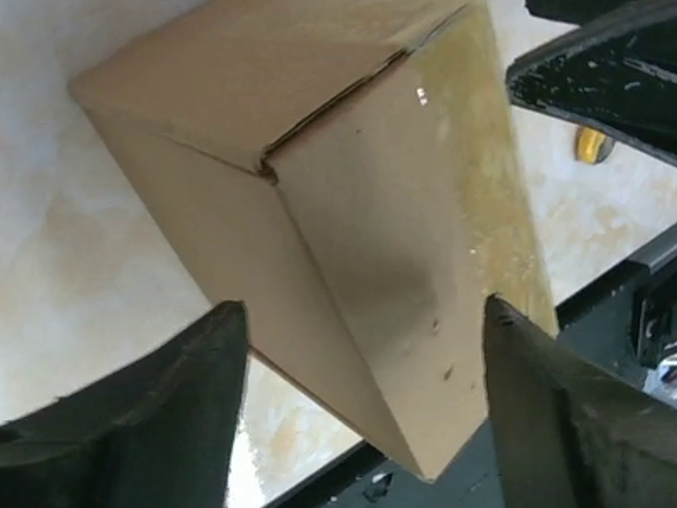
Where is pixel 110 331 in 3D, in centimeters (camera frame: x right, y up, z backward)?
(-7.5, -2.5, -21.9)

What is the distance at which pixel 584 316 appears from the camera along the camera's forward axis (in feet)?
1.409

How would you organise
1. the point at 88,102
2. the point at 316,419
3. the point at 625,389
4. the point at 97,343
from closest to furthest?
the point at 625,389
the point at 88,102
the point at 97,343
the point at 316,419

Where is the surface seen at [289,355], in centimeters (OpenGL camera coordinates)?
(-1.4, -2.9, -19.0)

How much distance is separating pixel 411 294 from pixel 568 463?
0.068 meters

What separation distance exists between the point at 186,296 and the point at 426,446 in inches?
4.10

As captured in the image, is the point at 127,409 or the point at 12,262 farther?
the point at 12,262

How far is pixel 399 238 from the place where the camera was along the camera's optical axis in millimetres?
140

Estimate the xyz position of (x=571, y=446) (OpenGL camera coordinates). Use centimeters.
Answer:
(2.9, -2.4, -8.3)

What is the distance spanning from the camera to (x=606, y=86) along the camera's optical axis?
0.180 metres

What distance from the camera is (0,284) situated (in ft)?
0.630

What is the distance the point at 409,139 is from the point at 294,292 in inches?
1.73

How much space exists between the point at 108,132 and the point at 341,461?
202mm

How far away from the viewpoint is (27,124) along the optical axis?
0.183 metres

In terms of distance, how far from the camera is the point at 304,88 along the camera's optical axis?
12.8cm

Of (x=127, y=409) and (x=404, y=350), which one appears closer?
(x=127, y=409)

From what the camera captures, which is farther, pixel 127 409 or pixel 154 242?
pixel 154 242

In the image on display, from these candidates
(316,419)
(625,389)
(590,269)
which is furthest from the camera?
(590,269)

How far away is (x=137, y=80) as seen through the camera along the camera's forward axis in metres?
0.168

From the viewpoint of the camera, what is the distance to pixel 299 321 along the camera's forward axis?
0.162 m

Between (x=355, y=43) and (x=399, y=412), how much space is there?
86 millimetres

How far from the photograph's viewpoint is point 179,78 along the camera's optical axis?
0.516 feet
